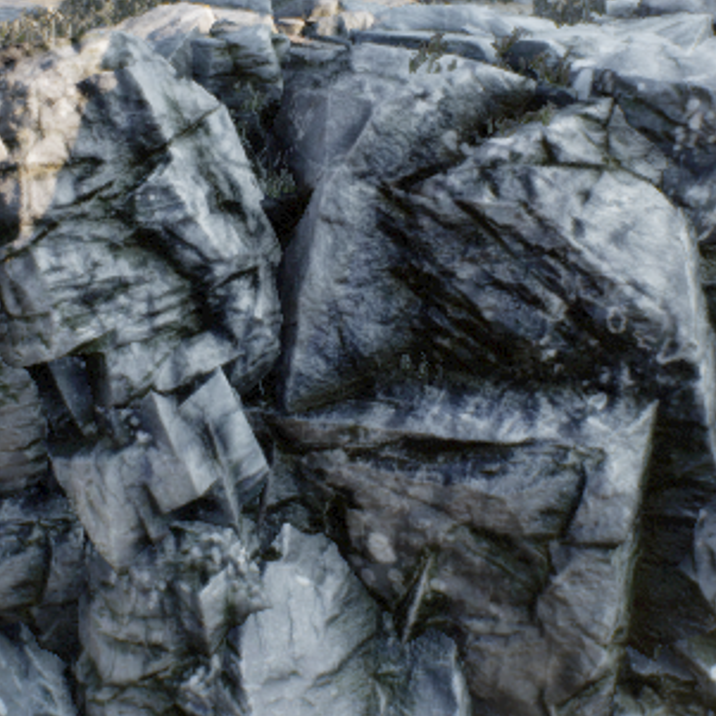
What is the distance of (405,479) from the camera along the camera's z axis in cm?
927

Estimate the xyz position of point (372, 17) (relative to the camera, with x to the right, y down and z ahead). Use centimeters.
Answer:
(21, -487, 1022)

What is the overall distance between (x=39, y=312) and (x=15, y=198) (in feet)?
3.82

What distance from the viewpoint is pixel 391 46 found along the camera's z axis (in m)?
9.51

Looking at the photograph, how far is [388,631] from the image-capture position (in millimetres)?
10270

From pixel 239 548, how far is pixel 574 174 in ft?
18.9

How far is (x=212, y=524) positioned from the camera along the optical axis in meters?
8.99

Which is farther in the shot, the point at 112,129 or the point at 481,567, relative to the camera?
the point at 481,567

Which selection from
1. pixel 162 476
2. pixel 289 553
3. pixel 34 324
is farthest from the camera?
pixel 289 553

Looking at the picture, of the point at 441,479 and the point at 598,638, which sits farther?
the point at 598,638

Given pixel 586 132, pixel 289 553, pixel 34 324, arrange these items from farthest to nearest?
pixel 289 553, pixel 586 132, pixel 34 324

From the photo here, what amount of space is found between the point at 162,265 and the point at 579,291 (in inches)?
189

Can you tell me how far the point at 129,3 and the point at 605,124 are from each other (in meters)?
6.39

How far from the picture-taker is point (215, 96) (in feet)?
30.0

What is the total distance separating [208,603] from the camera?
877cm

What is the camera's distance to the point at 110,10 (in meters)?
9.30

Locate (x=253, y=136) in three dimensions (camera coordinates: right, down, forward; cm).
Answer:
(-139, -293, 960)

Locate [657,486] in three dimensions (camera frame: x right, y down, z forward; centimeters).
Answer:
(359, 143, 1015)

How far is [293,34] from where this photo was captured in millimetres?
9957

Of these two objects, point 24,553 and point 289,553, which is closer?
point 24,553

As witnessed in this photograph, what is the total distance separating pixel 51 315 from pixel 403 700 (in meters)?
6.28

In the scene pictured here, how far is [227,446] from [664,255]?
5.58 metres

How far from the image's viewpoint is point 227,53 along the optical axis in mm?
9044
